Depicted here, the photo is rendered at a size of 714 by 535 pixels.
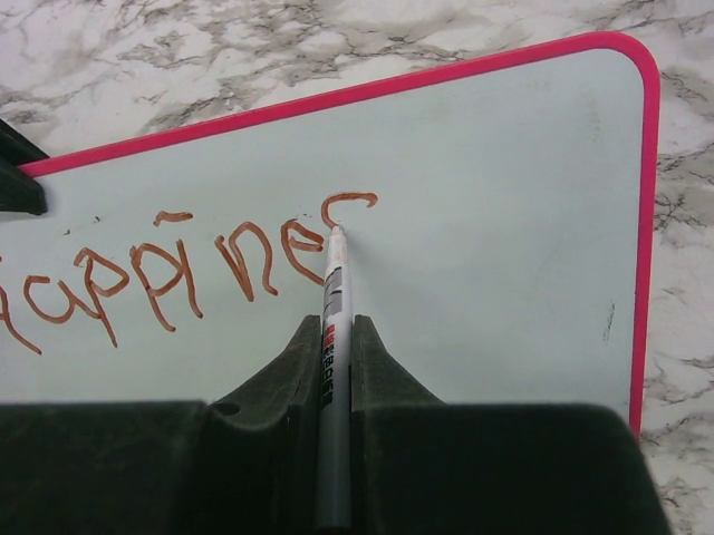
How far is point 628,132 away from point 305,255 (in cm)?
14.1

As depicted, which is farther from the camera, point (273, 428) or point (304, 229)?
point (304, 229)

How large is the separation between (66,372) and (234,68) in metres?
0.308

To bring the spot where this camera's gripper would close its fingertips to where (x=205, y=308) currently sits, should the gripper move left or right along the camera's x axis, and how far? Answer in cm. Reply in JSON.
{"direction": "left", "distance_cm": 6.7}

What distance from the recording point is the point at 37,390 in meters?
0.226

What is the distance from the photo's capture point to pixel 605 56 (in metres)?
0.161

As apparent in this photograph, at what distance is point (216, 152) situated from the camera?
178mm

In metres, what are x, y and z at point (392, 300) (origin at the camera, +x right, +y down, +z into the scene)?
(0.015, 0.014, 0.203)

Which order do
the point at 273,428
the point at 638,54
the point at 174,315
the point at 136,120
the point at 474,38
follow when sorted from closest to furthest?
the point at 273,428 → the point at 638,54 → the point at 174,315 → the point at 474,38 → the point at 136,120

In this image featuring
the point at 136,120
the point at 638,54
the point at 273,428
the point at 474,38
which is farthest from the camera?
the point at 136,120

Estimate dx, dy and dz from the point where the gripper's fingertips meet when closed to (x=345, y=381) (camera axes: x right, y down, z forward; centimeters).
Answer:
(0.2, 0.8, -4.1)

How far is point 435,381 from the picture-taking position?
224 mm

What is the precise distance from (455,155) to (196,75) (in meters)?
0.337

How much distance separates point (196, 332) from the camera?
21.3cm

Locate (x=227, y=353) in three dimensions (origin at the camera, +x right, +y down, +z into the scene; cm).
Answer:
(-6.6, 4.2, 21.7)

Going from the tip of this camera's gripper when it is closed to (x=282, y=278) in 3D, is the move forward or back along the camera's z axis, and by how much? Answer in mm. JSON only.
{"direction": "forward", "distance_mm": 52}

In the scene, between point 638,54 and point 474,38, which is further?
point 474,38

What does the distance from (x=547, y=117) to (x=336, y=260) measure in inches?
3.91

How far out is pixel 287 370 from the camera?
0.097 m

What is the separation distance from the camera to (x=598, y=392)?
0.739 feet

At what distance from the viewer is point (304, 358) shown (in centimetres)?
10.5

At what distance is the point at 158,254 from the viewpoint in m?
0.197

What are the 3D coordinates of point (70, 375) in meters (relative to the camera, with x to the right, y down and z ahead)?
(-0.149, 0.054, 0.223)

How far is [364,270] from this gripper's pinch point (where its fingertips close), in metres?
0.053

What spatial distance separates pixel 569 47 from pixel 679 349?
248 millimetres

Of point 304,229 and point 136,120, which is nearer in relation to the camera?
point 304,229

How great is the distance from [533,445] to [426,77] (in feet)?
0.521
